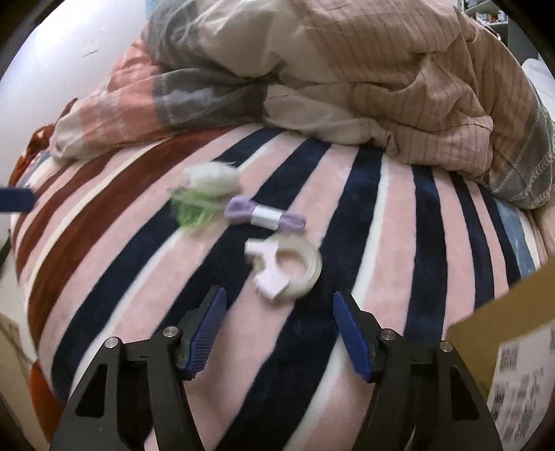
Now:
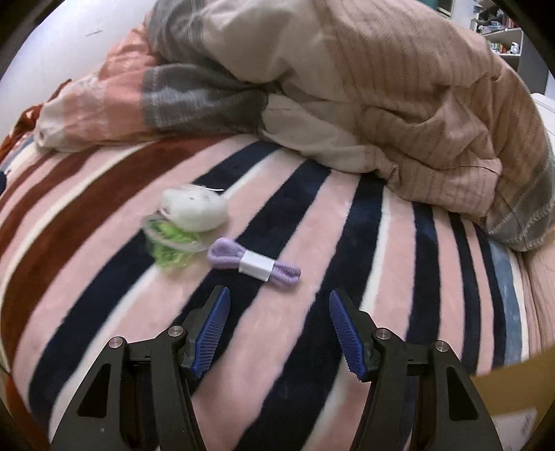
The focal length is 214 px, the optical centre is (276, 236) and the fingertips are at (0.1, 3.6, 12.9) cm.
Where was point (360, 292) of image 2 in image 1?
[364, 238]
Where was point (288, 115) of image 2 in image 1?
[286, 101]
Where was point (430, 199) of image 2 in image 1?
[427, 159]
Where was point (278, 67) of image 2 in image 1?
[270, 60]
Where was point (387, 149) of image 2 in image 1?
[382, 120]
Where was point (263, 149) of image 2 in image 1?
[268, 134]
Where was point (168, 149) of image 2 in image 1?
[183, 142]
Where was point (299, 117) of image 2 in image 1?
[296, 100]
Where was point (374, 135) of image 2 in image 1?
[365, 108]
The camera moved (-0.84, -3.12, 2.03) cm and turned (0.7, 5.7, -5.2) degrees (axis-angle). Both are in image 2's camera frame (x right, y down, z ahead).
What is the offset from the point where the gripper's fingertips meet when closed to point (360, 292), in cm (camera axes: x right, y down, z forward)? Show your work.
In image 1: (364, 238)
Lens distortion: too large to triangulate
Estimated depth: about 13.7 cm
Right of the camera: about 5.8 cm
Down from the camera: about 3.8 cm
From the fingertips = (right, down, depth) - fingertips = (5.8, 3.8, 13.7) - (0.1, 3.6, 12.9) = (5.7, 0.2, 0.8) cm
Between the fingers? no
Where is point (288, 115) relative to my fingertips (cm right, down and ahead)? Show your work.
In image 1: (286, 101)
Lens distortion: too large to triangulate
Estimated depth: about 21.8 cm
Right of the camera: about 1.3 cm
Down from the camera: about -14.0 cm
From the fingertips = (right, down, depth) - fingertips = (1.3, -14.0, 21.8) - (0.1, 3.6, 12.9) = (1.2, -17.6, 8.9) cm
Between the fingers? no
